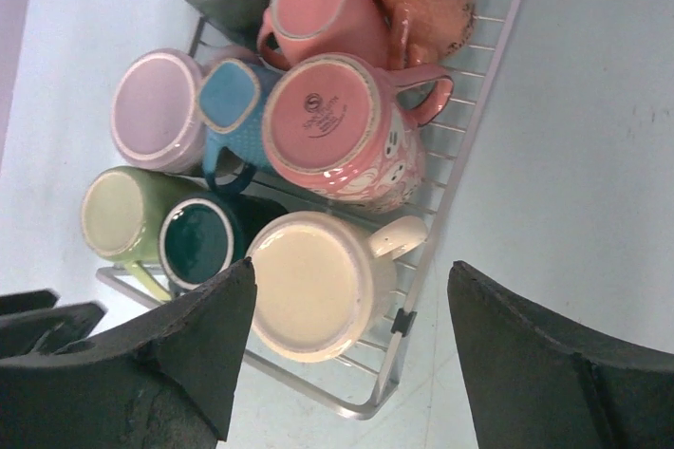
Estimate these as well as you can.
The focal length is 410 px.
(1) Given the round cream mug at pixel (314,288), is the blue mug at pixel (234,102) down or up from it in the picture?
Solution: Up
(2) Compared with the lilac mug at pixel (153,108), is the round cream mug at pixel (314,288) further right or left in the photo?
Solution: Right
(3) Is the hand placed to the right of the blue mug at pixel (234,102)? (Y/N)
Solution: Y
(4) Regarding the picture, is the round cream mug at pixel (314,288) down or up from the lilac mug at pixel (153,108)?
Solution: Down
